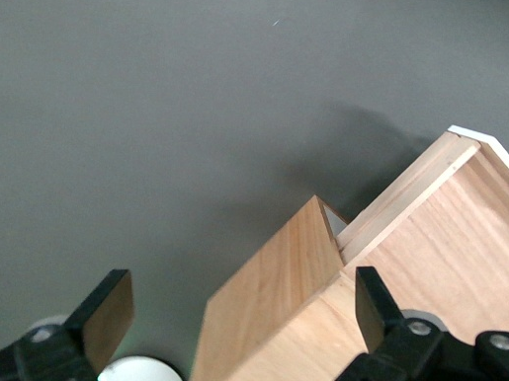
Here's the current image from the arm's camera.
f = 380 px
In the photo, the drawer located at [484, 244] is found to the right of the gripper.
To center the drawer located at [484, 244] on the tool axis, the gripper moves 28 cm to the right and 9 cm down.
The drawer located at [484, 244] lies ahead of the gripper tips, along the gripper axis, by 31 cm.
